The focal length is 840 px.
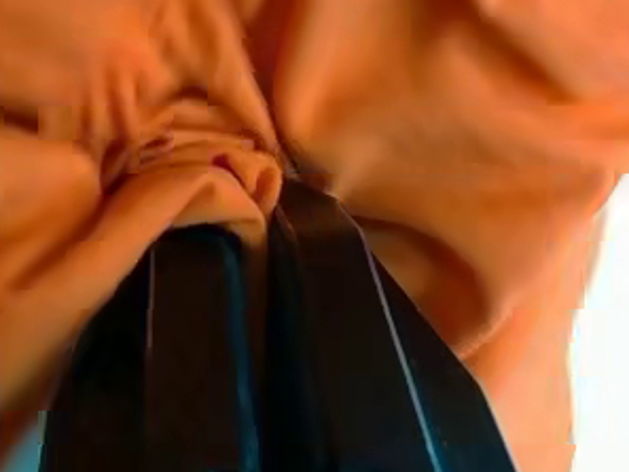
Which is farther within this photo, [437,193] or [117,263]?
[437,193]

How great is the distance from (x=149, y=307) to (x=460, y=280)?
1.71 inches

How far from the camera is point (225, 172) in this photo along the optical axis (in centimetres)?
7.8

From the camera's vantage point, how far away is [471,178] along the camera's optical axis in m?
0.096

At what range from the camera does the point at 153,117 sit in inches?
3.09

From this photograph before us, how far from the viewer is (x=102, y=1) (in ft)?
0.235

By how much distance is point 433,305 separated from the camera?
0.098 meters

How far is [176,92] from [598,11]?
0.164 ft

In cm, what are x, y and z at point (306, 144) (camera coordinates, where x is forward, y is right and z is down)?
(8.7, -0.1, -1.0)

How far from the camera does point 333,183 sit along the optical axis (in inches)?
3.54

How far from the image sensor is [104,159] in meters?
0.076

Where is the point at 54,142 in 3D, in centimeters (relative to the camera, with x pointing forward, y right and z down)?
(7.2, -2.3, -0.8)

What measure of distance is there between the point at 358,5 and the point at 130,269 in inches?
1.48

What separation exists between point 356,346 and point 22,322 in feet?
0.088

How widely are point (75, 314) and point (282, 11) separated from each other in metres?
0.037

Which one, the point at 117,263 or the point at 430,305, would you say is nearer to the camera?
the point at 117,263

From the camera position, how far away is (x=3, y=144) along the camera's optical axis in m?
0.069

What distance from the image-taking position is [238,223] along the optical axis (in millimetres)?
77

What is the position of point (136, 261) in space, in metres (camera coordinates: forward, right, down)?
(0.071, -0.015, 0.002)
